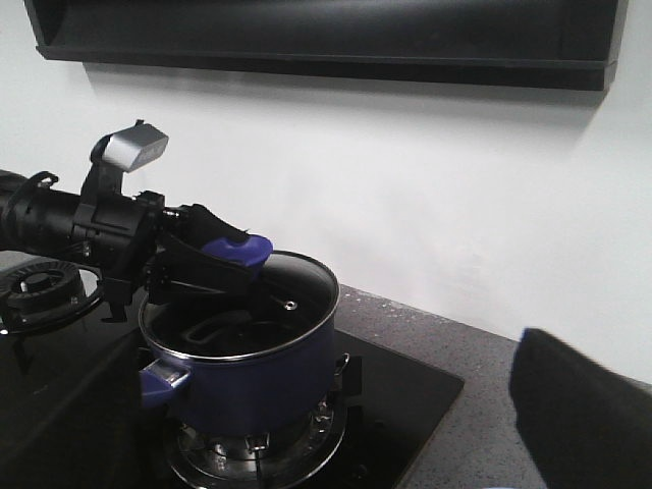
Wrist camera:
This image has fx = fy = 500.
gripper lateral delta to the pot at 250,372 ... Left by 2.2 inches
the pot at 250,372 depth from viewpoint ... 14.5 inches
